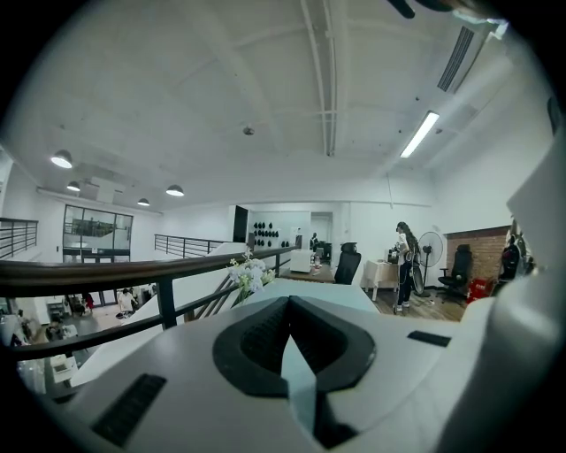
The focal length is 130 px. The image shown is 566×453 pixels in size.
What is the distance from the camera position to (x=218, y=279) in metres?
2.38

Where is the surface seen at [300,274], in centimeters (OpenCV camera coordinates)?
(18.2, 56.8, 158.2)

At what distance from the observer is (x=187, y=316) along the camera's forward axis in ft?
5.28

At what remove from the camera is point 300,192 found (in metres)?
3.26

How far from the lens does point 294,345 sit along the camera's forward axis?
1.319 feet

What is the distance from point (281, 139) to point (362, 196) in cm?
232.4

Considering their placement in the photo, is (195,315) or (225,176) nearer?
(195,315)

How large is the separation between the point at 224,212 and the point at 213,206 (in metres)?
0.61

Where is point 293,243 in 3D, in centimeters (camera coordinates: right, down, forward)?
(29.5, 57.9, 502.8)

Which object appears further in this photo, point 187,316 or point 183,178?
point 183,178

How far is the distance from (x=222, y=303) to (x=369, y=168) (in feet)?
14.75

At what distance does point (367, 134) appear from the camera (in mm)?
2213

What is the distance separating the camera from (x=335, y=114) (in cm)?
187.2

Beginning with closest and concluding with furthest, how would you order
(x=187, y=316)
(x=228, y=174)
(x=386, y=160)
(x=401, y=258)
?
(x=187, y=316)
(x=401, y=258)
(x=386, y=160)
(x=228, y=174)

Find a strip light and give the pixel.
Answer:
(419,134)

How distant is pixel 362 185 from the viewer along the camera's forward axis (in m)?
2.85

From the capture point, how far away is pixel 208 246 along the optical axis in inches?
161.14

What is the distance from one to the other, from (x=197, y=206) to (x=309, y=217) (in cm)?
408.3

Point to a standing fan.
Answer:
(431, 241)
